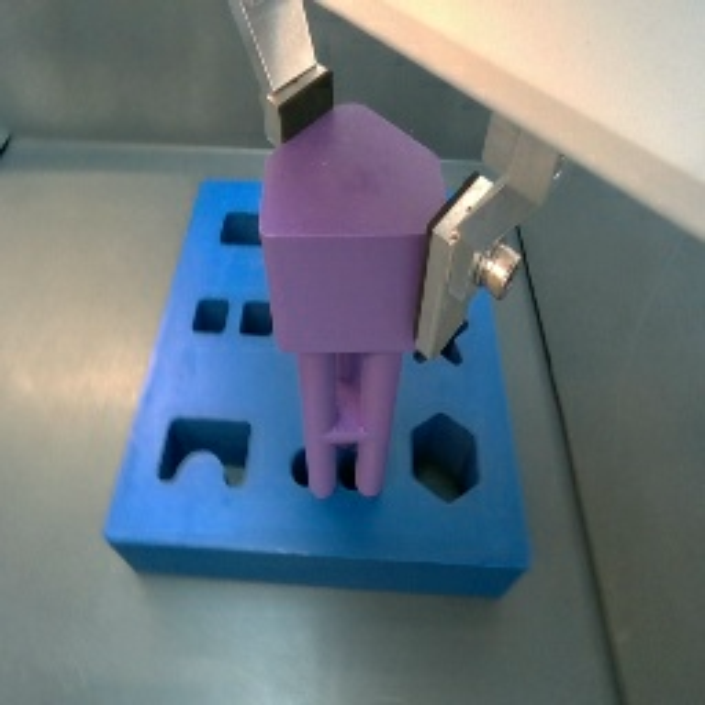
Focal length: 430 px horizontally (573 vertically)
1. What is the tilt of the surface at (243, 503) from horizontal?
0°
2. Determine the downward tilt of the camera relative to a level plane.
54°
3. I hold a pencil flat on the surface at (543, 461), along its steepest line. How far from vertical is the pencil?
90°
